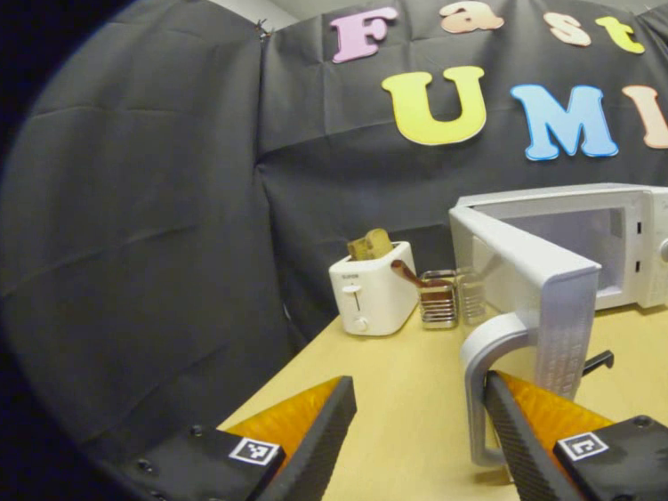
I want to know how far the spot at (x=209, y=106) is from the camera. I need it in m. 0.790 meters.
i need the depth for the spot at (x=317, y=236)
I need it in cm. 95.4 centimeters.
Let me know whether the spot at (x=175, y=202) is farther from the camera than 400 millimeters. Yes.
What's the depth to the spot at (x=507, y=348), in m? 0.113 meters.
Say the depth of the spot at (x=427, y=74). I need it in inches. 30.0 inches.
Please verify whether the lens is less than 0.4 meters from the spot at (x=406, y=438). Yes.
